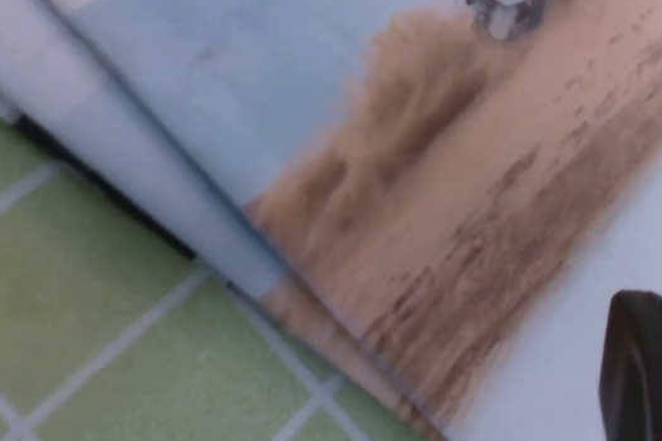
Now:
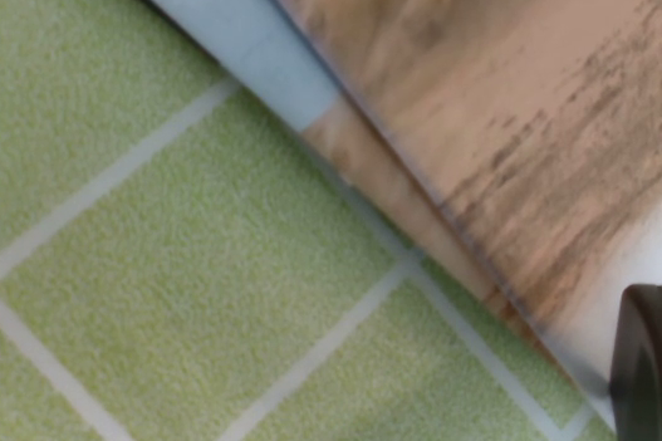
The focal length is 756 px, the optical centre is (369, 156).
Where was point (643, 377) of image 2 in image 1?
on the gripper
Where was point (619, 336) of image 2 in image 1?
on the gripper
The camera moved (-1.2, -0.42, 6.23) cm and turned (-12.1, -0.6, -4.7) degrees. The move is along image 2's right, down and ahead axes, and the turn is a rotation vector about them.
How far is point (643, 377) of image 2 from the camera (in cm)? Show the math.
In image 1: it moves with the camera, so can't triangulate
Depth ≈ 9.7 cm
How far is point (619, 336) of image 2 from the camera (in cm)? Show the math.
In image 1: it moves with the camera, so can't triangulate
Depth ≈ 11.2 cm
